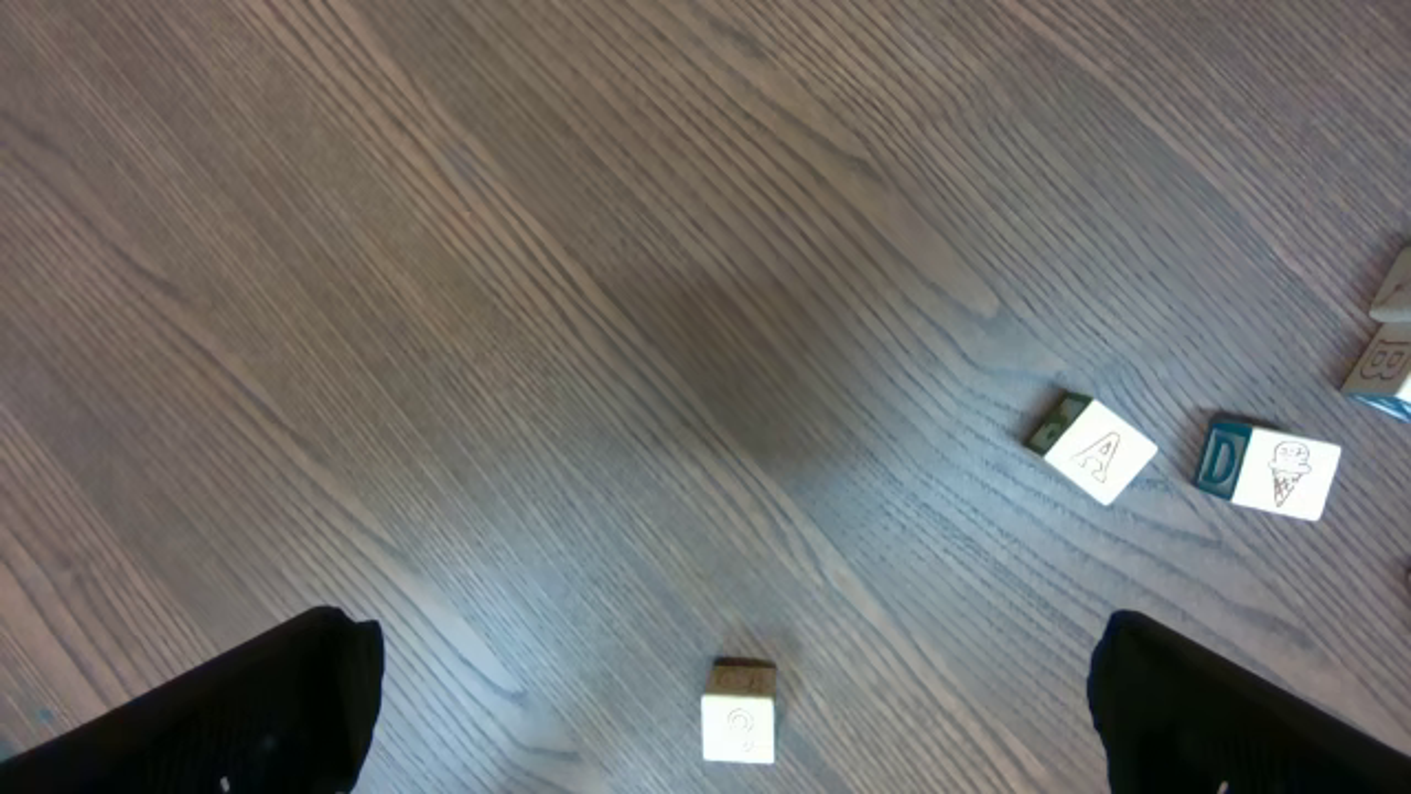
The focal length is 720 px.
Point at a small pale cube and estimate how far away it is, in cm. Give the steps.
Position in the image: (737, 702)
Opposite edges: (702, 713), (774, 713)
Apparent size = 774 − 702 = 72 px
Real size ≈ 3.1 cm
Distance = focal length × real size / apparent size = 720 × 3.1 / 72 = 31.0 cm
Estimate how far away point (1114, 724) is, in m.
0.09
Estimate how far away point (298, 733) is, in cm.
8.1
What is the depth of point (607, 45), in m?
0.32
